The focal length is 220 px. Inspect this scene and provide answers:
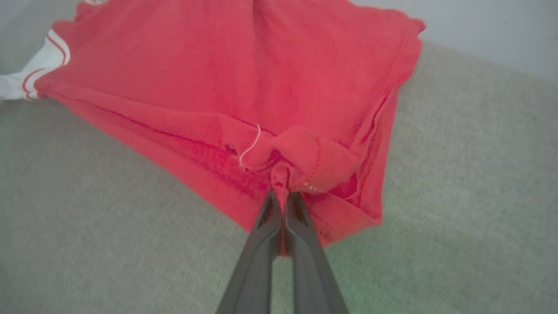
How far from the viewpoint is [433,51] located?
20.4 cm

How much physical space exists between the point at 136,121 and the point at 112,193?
0.068m

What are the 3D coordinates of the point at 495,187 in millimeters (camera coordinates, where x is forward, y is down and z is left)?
(149, 23, -157)

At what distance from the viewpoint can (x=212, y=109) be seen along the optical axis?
7.10 inches

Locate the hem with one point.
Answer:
(305, 162)

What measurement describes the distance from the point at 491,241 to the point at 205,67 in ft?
0.847

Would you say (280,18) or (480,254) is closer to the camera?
(480,254)

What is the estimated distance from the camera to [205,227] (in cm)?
16.3

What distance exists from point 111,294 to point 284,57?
0.237 metres

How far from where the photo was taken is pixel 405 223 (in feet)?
0.486

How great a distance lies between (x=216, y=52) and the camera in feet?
0.655

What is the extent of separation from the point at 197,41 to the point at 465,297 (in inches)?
11.57

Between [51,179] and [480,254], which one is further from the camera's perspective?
[51,179]

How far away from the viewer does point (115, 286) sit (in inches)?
6.31

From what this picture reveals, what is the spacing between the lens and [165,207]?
0.174m

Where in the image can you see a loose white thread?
[258, 135]

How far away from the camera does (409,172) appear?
0.161 m

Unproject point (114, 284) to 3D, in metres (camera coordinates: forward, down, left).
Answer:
(0.161, 0.101, 0.128)
